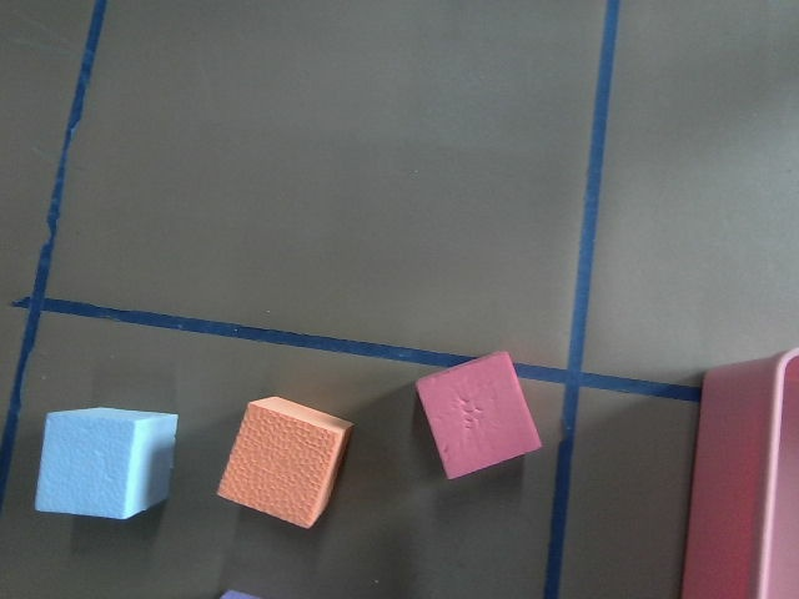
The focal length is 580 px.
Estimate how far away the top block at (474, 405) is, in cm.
34.8
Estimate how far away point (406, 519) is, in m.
0.402
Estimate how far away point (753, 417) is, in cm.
32.2
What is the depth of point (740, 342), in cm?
40.4
